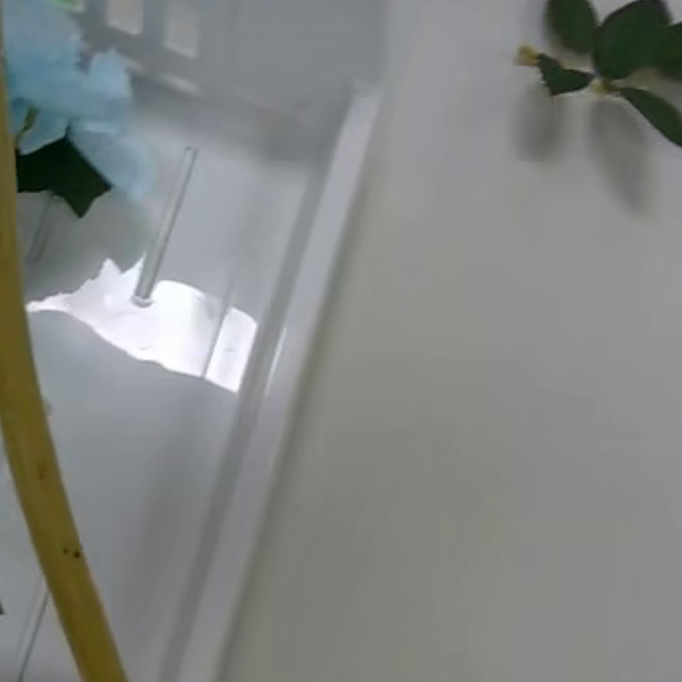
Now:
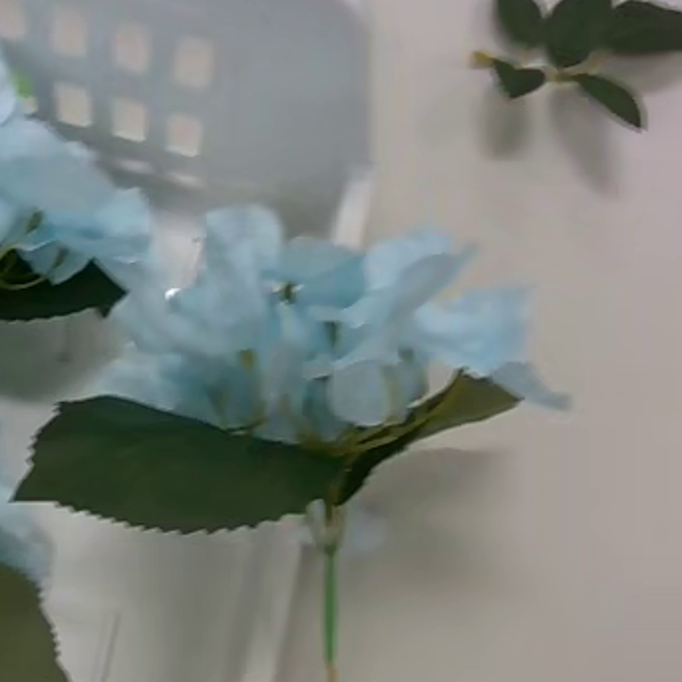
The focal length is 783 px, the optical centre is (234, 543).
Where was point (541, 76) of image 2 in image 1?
[587, 79]
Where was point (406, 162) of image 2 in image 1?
[434, 147]
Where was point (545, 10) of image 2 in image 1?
[597, 19]
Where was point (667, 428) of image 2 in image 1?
[669, 466]
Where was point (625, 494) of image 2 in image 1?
[617, 528]
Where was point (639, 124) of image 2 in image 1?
out of view
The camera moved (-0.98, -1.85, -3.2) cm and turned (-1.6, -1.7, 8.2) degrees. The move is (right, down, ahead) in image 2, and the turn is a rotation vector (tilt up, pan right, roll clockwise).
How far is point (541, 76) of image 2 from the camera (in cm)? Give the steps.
Match in image 1: (587, 79)
Lens distortion: too large to triangulate
Depth by eye ~ 38.3 cm
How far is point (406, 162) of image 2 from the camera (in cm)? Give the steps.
Match in image 1: (434, 147)
Lens distortion: small
With the camera's turn undone = (434, 147) rotated by (1.6, 1.7, -8.2) degrees = (400, 89)
Disparity in y = 89 - 162 = -73 px
Pixels from centre = 89 - 543 = -454 px
Depth = (focal length * move down - pixels from centre * move ahead) / disparity = (783 * (-1.85) - (-454) * (-3.2)) / (-73) = (-1448.55 - 1452.8) / (-73) = -2901.35 / (-73) = 39.7 cm
